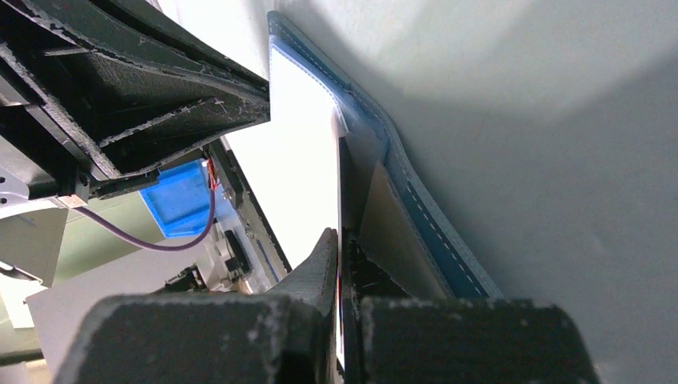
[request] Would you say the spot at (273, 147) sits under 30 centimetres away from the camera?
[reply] yes
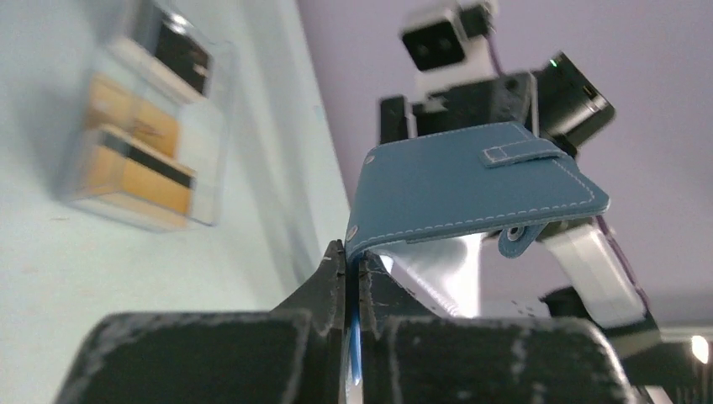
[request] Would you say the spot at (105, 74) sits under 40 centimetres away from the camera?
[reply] yes
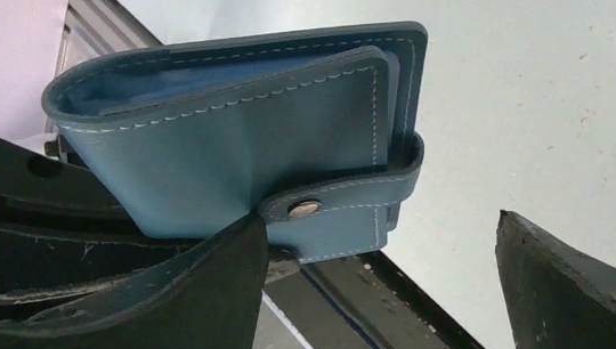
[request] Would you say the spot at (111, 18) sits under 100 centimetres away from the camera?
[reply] yes
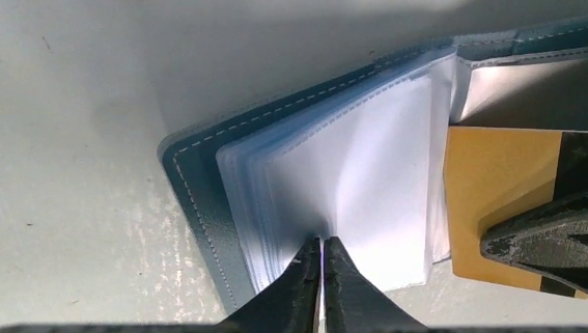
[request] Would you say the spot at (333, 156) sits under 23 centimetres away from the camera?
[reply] yes
